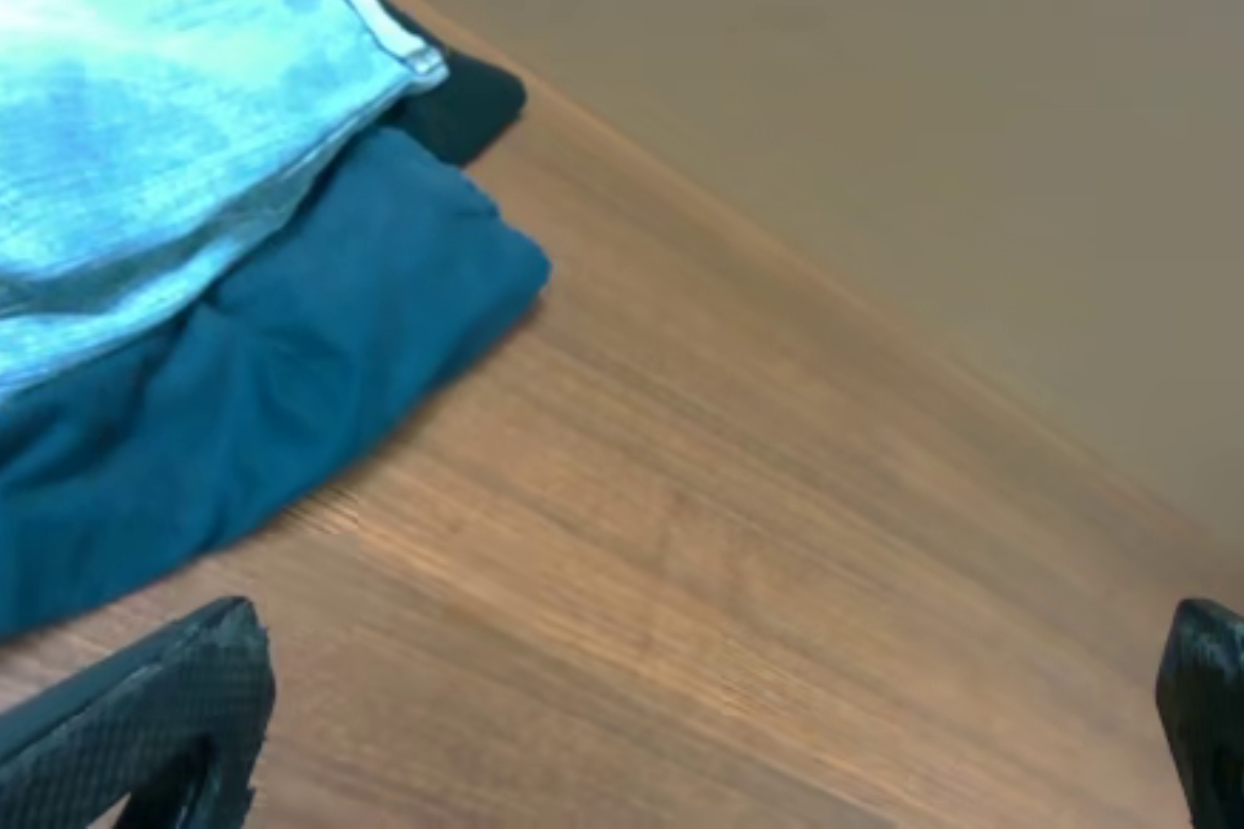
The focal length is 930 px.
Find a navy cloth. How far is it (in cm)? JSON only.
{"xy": [137, 461], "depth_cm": 23.7}
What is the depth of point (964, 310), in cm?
64.9
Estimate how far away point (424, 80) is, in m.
0.460
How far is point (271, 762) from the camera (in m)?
0.218
